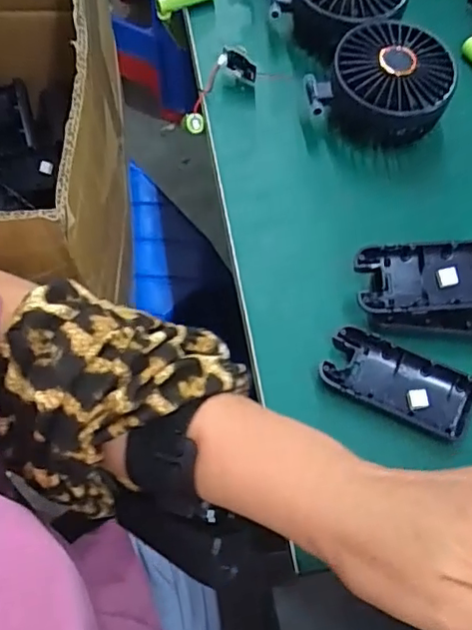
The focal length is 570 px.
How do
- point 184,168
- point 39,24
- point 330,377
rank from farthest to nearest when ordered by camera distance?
point 184,168
point 39,24
point 330,377

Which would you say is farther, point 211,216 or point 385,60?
point 211,216

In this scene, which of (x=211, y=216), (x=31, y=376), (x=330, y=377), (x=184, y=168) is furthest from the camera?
(x=184, y=168)

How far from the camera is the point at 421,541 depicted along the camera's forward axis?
0.197 meters

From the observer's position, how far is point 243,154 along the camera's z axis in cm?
44.0

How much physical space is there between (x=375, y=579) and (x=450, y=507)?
3.9cm

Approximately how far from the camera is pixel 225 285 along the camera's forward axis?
26.21 inches

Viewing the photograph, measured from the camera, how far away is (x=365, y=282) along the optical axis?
385mm

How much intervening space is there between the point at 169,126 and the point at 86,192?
3.623ft

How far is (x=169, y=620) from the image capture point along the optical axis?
1.489 feet

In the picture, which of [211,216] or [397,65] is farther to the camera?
[211,216]

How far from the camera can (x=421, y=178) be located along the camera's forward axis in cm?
43.8

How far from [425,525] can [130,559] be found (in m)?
0.306

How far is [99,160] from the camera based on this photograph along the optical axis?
40.8cm

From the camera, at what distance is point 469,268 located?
37.4cm

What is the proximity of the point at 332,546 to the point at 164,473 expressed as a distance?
0.084m

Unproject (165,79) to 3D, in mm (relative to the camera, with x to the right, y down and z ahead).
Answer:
(-154, -508, 1332)

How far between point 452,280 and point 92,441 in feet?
0.815

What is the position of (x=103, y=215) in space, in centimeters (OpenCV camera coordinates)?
(-9.3, -6.8, 41.5)

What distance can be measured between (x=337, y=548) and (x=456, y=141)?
1.147 ft

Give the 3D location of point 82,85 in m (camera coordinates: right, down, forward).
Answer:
(-0.093, -0.137, 0.369)

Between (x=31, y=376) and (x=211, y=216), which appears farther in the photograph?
(x=211, y=216)

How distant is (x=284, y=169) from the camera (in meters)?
0.436
